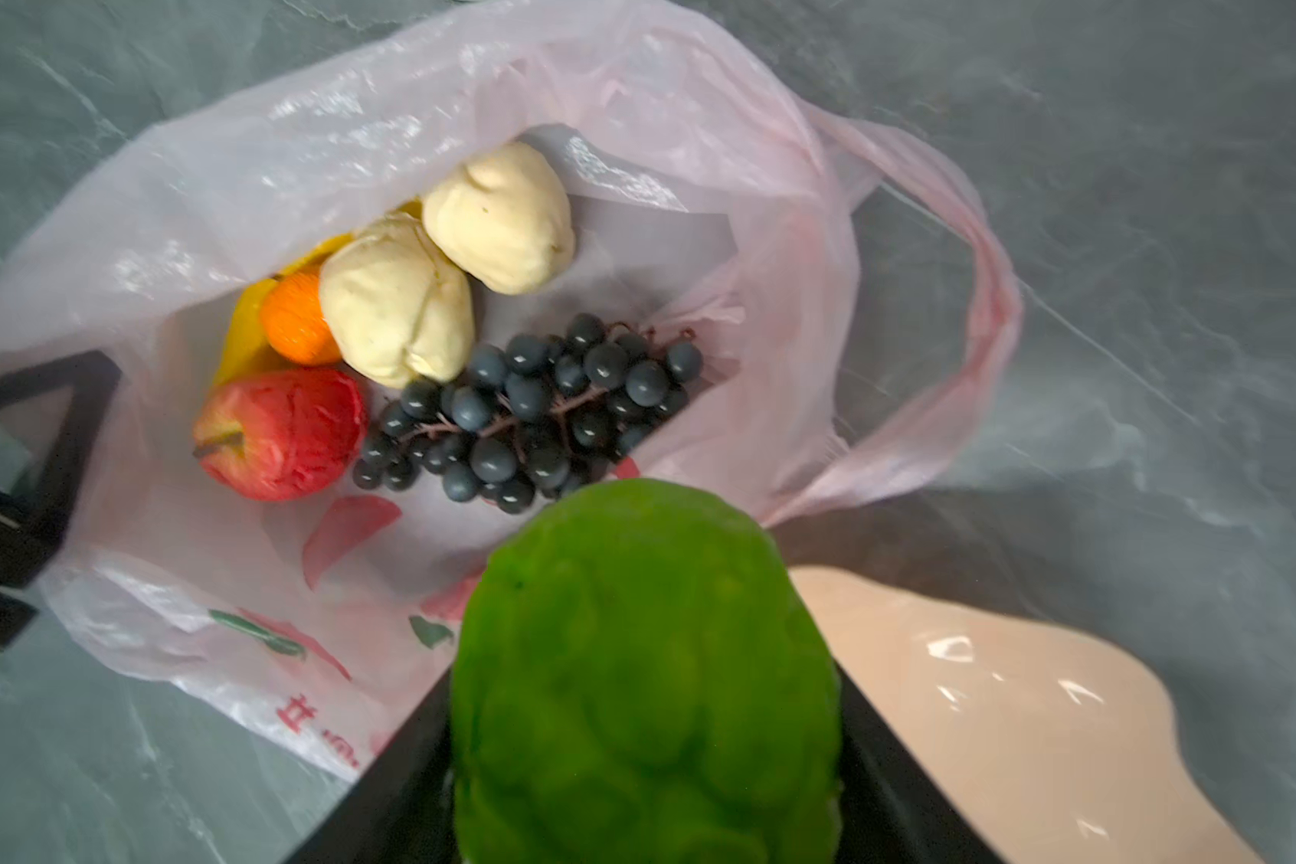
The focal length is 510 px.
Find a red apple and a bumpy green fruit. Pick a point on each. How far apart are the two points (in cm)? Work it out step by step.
Red apple: at (279, 425), depth: about 24.1 cm
Bumpy green fruit: at (647, 680), depth: about 6.4 cm
Gap across the image: about 17.0 cm
Depth gap = 24.1 - 6.4 = 17.7 cm
Distance = sqrt(gap across the image^2 + depth gap^2) = sqrt(17.0^2 + 17.7^2) = 24.5 cm
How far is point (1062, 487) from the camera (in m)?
0.219
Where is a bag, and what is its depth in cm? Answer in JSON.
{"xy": [229, 597], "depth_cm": 22.2}
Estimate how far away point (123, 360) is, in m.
0.239
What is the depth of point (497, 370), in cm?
22.7
